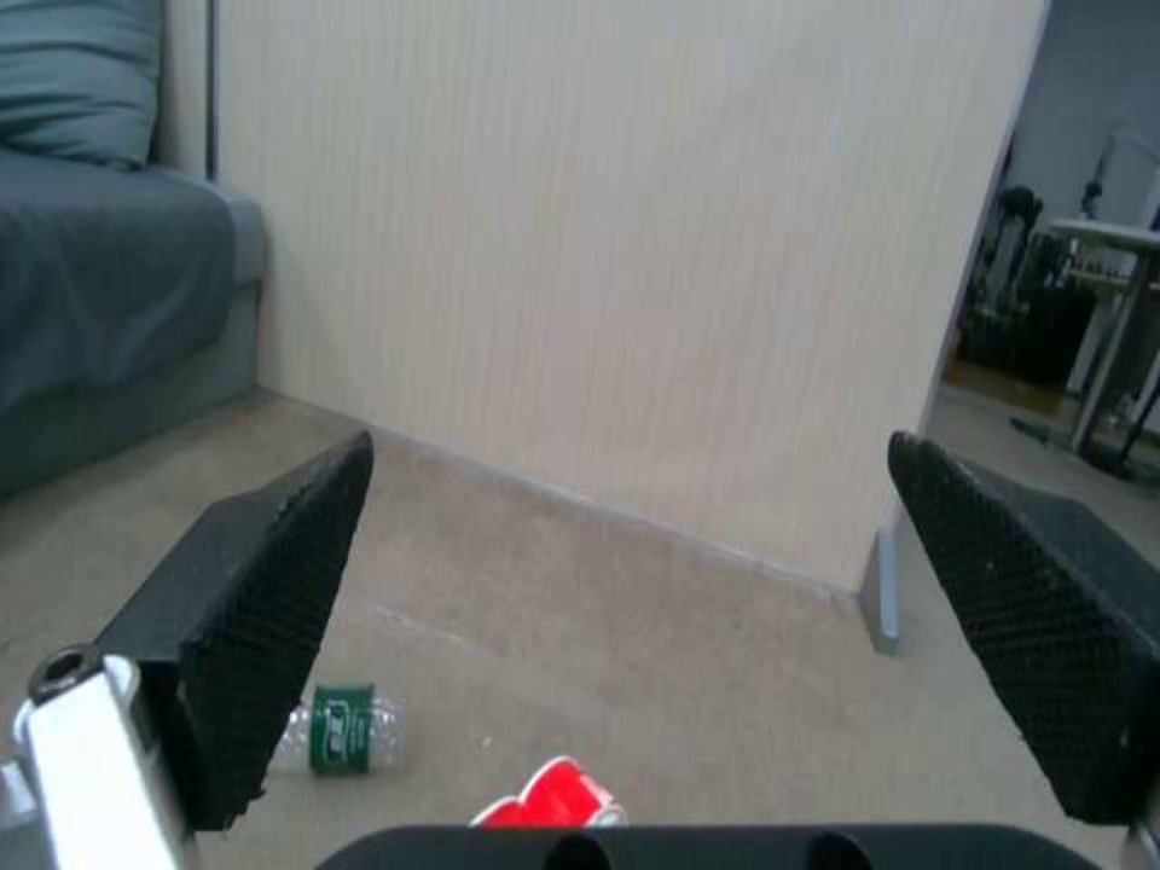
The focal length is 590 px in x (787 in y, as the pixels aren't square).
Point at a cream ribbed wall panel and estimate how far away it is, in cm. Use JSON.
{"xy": [604, 266], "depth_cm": 105.4}
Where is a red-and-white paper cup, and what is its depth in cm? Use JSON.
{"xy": [557, 796], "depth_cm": 53.7}
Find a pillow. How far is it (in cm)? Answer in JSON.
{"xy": [79, 73], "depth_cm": 94.4}
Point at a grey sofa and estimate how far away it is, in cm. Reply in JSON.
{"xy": [109, 303], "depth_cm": 81.1}
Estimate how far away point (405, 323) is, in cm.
115.2
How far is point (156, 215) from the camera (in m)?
0.88
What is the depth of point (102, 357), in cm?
81.2
